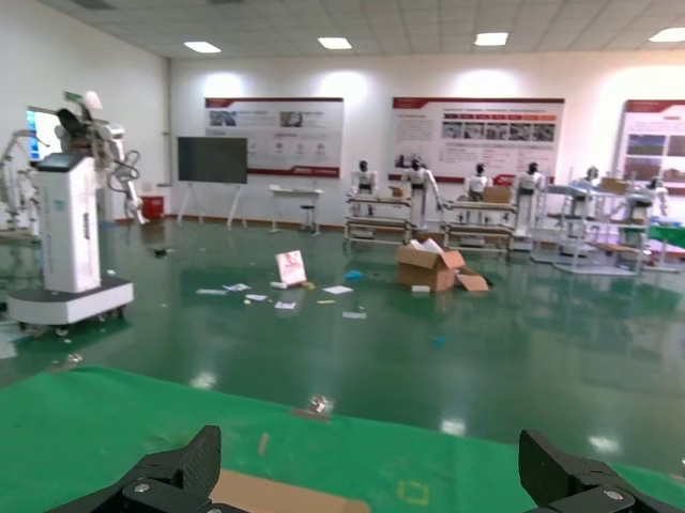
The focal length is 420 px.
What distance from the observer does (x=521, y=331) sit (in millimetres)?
3491

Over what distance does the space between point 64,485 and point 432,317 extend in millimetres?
3356

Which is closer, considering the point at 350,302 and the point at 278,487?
the point at 278,487

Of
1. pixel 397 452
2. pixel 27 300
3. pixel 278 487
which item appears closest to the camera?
pixel 278 487

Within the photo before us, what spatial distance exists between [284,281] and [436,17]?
4.708m

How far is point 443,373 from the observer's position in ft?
8.697

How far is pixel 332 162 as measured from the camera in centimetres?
809.3

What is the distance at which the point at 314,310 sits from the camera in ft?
12.086

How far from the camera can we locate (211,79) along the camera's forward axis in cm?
831.8

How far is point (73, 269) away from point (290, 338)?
1541 millimetres

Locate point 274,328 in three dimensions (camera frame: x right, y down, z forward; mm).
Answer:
(-539, 533, 3224)

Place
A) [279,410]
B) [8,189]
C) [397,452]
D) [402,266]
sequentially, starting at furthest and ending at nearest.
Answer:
[8,189]
[402,266]
[279,410]
[397,452]

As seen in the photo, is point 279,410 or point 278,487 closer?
point 278,487

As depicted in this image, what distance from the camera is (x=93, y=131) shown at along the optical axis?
9.708 feet

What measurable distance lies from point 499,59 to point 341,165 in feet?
10.990

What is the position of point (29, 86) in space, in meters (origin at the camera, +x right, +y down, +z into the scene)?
(-4.587, -2.526, 6.030)

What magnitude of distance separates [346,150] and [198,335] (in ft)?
19.183

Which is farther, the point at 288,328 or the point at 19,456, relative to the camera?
the point at 288,328

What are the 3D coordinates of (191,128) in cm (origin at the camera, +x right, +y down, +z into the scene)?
(-315.6, -268.6, 857.3)

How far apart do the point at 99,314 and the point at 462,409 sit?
2675 millimetres

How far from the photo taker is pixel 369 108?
788.1 centimetres

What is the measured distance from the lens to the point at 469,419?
2.161 metres

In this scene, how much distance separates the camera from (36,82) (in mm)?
6125
